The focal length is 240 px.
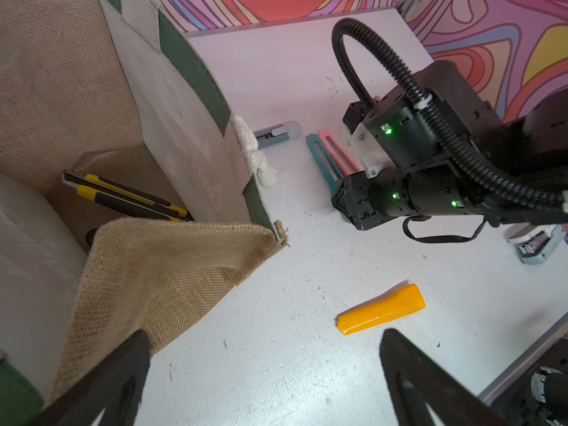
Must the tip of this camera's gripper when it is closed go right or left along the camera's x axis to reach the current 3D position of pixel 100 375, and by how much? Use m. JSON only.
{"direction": "left", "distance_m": 0.046}

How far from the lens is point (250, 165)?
0.130 metres

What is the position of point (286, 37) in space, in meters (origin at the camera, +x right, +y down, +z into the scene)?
(0.003, -0.347, 0.497)

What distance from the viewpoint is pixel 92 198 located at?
25.3cm

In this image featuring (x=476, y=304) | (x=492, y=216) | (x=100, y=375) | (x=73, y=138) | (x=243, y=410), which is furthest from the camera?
(x=476, y=304)

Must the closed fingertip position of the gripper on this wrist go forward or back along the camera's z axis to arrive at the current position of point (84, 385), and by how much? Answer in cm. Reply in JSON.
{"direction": "back", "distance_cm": 3.3}

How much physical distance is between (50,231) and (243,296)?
225 mm

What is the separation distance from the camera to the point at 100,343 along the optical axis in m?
0.111

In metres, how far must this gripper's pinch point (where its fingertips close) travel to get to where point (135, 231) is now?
0.078

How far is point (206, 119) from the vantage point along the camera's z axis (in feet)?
0.573

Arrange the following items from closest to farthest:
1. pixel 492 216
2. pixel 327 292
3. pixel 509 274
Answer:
pixel 492 216, pixel 327 292, pixel 509 274

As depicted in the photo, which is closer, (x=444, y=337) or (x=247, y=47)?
(x=444, y=337)

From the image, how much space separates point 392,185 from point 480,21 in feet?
1.853

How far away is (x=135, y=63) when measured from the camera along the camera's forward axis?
7.81 inches

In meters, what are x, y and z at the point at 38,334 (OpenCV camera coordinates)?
(-0.141, 0.065, 0.125)

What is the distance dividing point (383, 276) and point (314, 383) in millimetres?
176

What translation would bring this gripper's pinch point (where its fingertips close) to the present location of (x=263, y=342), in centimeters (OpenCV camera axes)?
(-1.9, 10.9, 21.6)

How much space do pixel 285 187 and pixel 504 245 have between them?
0.413m

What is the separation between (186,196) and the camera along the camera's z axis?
30.8cm

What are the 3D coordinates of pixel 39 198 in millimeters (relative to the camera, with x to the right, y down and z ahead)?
(-283, -15, 252)

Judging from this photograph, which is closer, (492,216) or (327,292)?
(492,216)

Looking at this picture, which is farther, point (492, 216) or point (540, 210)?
point (492, 216)

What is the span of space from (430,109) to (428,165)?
0.147 feet

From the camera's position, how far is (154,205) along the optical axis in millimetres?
292

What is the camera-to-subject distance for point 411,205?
269mm

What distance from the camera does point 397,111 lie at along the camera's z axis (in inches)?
7.35

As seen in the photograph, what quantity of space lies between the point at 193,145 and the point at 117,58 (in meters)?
0.115
